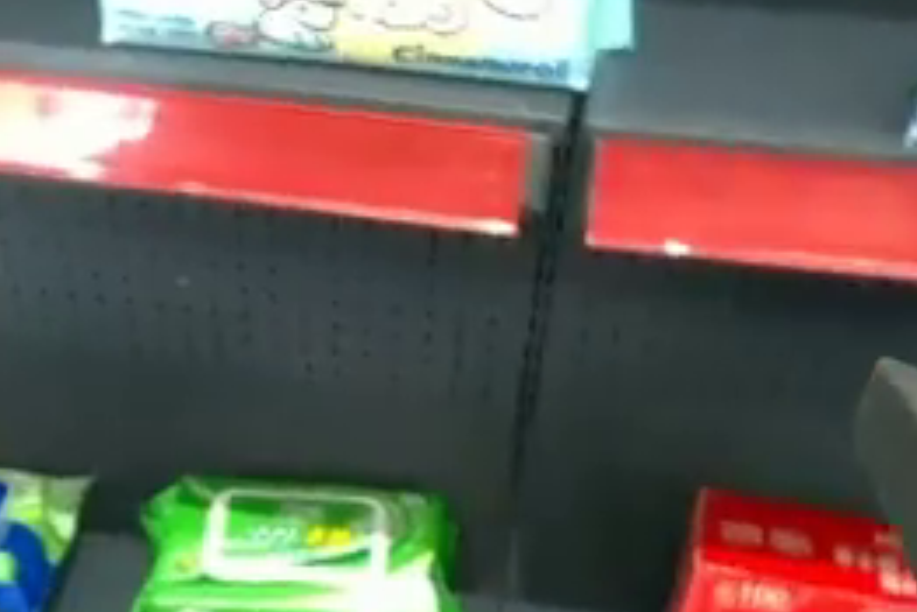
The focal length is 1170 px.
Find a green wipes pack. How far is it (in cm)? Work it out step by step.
Location: (288, 575)
Edges: (148, 563), (449, 583)
Size in the image = √((449 − 148)² + (583 − 563)²) = 302 px
Actual size ≈ 18.4 cm
Distance from the camera = focal length × actual size / size in the image = 1170 × 18.4 / 302 = 71.3 cm
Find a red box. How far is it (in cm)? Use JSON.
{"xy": [817, 610], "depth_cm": 66.4}
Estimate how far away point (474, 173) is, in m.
0.450
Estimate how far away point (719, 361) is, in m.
0.710
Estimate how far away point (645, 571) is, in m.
0.783
